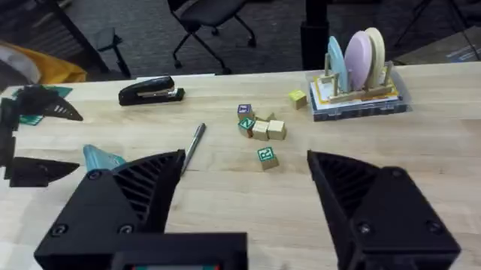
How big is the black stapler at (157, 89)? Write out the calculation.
Physical span ≈ 17.3 cm
Opposite edges: (119, 94), (181, 87)
Span in the image = sqrt((181 - 119)^2 + (94 - 87)^2) = 62 px
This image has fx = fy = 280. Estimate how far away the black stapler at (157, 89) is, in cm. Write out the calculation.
Depth = focal length * physical span / span in the image = 280 * 17.3 / 62 = 78.1 cm
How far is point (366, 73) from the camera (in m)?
0.512
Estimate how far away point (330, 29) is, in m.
2.378
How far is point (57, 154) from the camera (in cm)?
68.9
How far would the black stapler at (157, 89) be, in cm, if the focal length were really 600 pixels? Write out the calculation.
Depth = focal length * physical span / span in the image = 600 * 17.3 / 62 = 167.4 cm
